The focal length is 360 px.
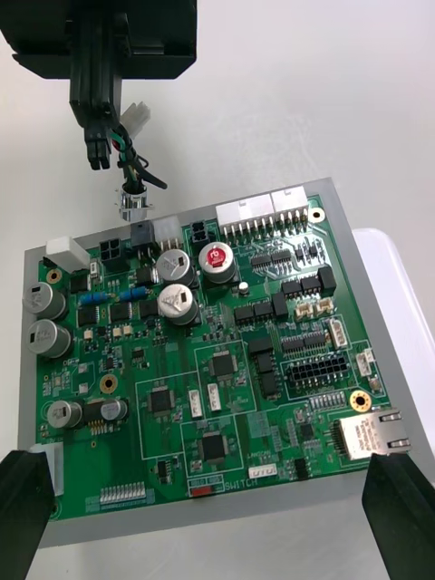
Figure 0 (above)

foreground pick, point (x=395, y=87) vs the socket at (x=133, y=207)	The socket at (x=133, y=207)
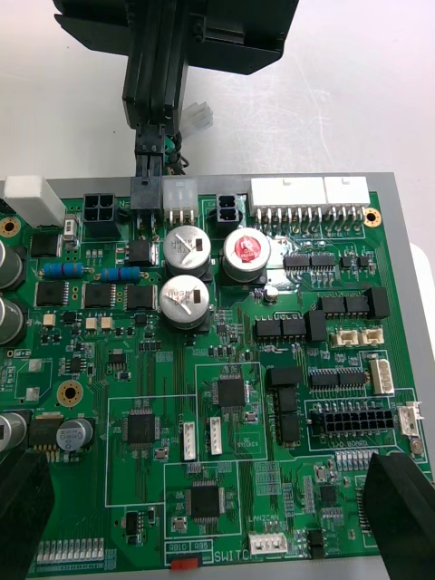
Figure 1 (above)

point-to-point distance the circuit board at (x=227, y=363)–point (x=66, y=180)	0.105 meters
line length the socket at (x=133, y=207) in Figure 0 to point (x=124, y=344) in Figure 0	0.173 meters
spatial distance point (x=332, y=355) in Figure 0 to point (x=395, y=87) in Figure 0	0.402 meters
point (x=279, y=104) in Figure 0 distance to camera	0.434 meters
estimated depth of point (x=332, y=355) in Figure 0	0.169 meters
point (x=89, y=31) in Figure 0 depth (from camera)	0.198 meters
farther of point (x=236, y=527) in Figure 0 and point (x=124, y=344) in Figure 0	Point (x=236, y=527) in Figure 0
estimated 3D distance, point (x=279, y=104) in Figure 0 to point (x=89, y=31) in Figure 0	0.292 meters
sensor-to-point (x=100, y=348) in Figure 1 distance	0.136 meters
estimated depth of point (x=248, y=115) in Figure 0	0.435 meters
